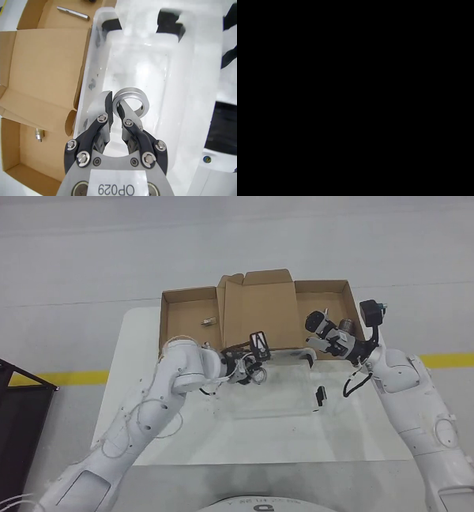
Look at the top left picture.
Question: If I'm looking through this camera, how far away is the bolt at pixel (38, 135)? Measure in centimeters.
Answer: roughly 28.7 centimeters

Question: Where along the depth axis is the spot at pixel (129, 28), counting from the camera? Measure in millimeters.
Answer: roughly 261 millimeters

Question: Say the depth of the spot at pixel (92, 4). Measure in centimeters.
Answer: roughly 28.5 centimeters

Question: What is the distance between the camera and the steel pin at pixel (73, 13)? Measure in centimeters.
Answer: roughly 29.3 centimeters

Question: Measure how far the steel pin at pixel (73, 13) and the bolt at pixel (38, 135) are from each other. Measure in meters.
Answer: roughly 0.443 meters

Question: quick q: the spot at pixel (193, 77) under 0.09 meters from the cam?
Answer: no

